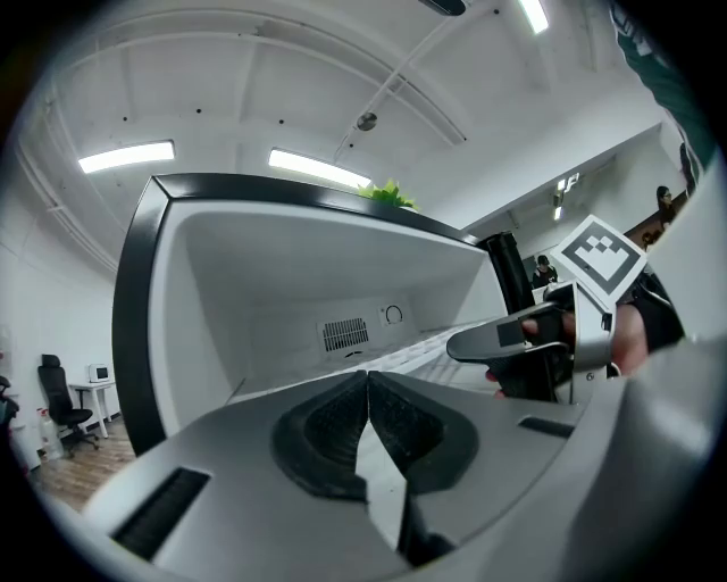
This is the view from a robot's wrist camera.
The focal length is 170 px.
Q: How far off is point (x=326, y=155) from point (x=333, y=262)?
(A) 288.7 centimetres (B) 632.4 centimetres (C) 427.3 centimetres (D) 935.9 centimetres
A: A
Q: How far off is point (x=392, y=329) from point (x=444, y=198)?
(A) 282.5 centimetres (B) 167.5 centimetres
A: A
Q: How far off is point (x=339, y=219) from point (x=462, y=251)?
(A) 35.5 centimetres (B) 18.3 centimetres
A: B
Q: depth of point (x=444, y=198) relative to point (x=339, y=219), how much more
(A) 806.2 centimetres (B) 229.8 centimetres (C) 430.4 centimetres (D) 122.7 centimetres
A: B
Q: Tell me the distance from the viewpoint to point (x=392, y=329).
(A) 35.8 centimetres (B) 55.8 centimetres
A: A
Q: distance camera point (x=462, y=251)
(A) 21.0 centimetres (B) 45.1 centimetres
A: A
